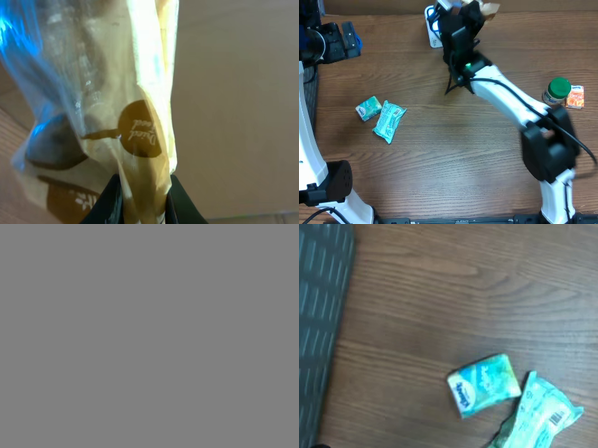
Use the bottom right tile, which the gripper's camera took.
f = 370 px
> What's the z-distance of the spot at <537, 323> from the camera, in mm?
About 442 millimetres.
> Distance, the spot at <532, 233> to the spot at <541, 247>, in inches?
About 0.9 inches.
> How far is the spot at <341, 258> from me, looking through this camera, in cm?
About 40.5 centimetres.
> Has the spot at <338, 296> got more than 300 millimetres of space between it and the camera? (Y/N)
Y.
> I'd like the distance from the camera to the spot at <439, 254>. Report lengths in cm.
About 46.4 centimetres.
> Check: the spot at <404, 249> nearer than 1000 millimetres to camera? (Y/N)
Y.
